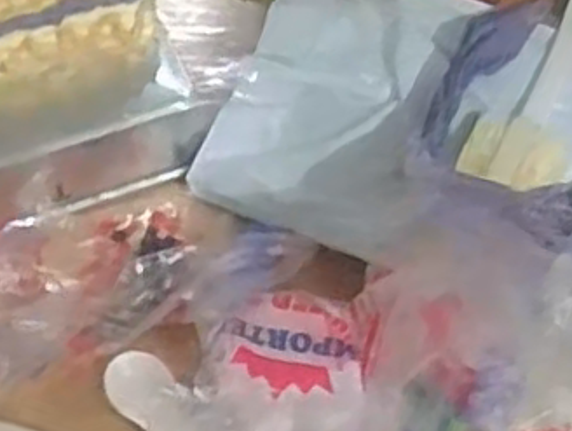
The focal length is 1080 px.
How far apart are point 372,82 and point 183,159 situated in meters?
0.11

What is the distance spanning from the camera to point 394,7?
1.877ft

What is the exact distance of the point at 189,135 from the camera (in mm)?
575

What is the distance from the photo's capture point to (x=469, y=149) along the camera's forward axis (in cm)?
51.9

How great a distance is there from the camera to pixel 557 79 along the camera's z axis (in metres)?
0.57

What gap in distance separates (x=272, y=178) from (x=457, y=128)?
98 millimetres

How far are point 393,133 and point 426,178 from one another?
0.07 meters

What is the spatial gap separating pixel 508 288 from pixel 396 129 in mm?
129

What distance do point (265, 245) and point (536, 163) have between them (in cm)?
13.6

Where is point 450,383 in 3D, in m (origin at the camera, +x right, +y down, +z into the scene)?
(0.073, 0.074, 0.473)

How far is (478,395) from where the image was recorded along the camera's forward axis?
1.549 feet

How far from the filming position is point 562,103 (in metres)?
0.56

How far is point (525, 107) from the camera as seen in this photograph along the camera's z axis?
0.56m

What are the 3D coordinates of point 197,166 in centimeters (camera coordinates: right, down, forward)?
(-4.6, -2.6, 57.2)

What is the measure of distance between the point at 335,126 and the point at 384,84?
0.107 feet

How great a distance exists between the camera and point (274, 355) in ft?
1.46

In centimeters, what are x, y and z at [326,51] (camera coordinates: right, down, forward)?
(2.2, -8.6, 57.1)

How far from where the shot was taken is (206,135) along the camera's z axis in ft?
1.88
